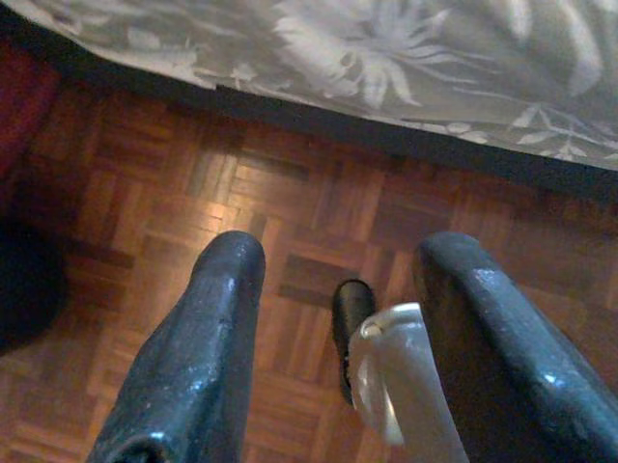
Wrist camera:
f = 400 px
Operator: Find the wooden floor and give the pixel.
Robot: column 145, row 211
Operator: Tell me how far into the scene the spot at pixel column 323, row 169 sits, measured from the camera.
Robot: It's 66.0 centimetres away.
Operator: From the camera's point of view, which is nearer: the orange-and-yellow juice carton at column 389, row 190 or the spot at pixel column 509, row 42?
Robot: I don't see the orange-and-yellow juice carton anywhere in the frame.
